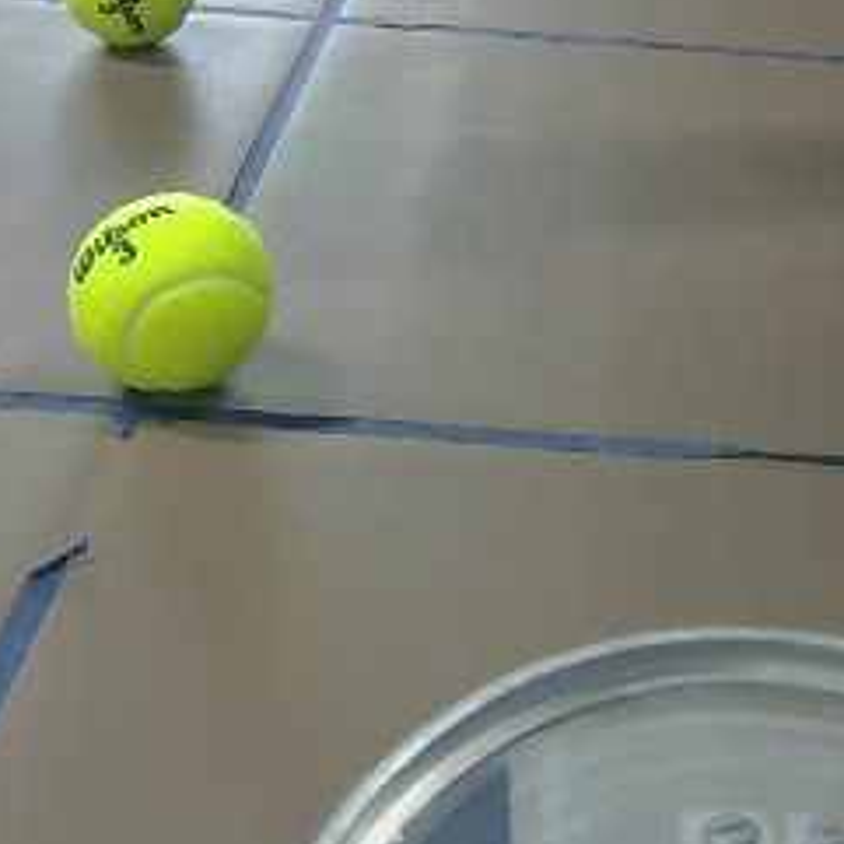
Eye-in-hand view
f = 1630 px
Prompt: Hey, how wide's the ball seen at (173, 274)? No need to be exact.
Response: about 6 cm

